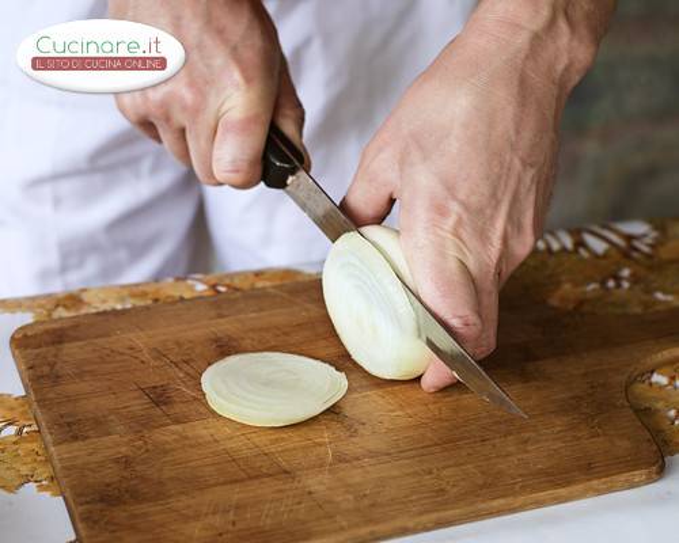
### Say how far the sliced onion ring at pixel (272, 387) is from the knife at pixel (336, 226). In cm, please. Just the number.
9.4

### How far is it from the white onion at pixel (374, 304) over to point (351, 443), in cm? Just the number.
7.1

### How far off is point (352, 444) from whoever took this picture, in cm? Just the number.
74.9

